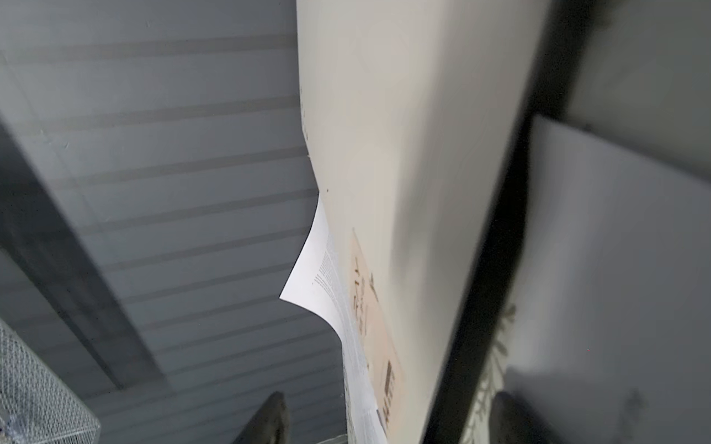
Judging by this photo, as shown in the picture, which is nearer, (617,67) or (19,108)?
(617,67)

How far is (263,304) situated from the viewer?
22.68 inches

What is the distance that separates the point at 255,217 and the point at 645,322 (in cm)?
44.8

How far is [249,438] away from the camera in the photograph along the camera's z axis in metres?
0.08

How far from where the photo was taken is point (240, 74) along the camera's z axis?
356 millimetres

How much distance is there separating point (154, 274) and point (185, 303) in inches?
2.55

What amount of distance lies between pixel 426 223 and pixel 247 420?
791mm

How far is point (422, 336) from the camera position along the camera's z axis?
0.12 meters

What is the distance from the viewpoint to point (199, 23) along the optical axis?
0.32 metres

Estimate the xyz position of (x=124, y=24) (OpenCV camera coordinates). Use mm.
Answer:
(-185, -151, 311)

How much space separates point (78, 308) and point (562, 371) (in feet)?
1.81

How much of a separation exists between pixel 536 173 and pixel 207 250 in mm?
468

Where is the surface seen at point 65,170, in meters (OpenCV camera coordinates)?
(-0.269, -0.047, 0.373)

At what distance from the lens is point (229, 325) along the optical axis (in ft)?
1.91

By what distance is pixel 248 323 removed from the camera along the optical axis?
594 mm

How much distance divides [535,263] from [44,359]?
62.7 centimetres

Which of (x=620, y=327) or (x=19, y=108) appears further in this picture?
(x=19, y=108)

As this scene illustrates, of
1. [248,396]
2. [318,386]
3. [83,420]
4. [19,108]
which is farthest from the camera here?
[318,386]

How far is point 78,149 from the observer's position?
0.36m

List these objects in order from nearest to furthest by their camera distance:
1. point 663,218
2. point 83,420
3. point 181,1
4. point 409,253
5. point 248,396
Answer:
point 663,218
point 409,253
point 181,1
point 83,420
point 248,396

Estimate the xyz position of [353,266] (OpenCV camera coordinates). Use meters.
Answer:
(-0.001, 0.022, 0.204)

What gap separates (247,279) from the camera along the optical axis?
21.04 inches

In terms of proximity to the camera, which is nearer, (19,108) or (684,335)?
(684,335)
